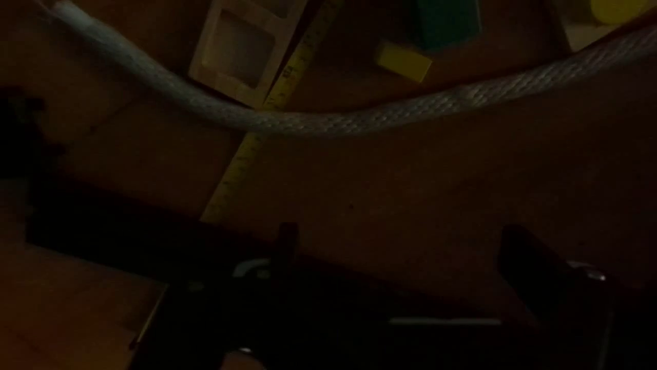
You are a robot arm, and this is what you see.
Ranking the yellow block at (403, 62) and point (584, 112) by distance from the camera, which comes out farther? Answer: point (584, 112)
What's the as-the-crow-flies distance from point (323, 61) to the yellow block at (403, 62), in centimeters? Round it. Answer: 6 cm
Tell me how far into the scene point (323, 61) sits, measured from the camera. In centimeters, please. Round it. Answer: 27 cm
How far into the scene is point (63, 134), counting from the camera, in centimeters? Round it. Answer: 29 cm
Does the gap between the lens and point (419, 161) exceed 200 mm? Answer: yes
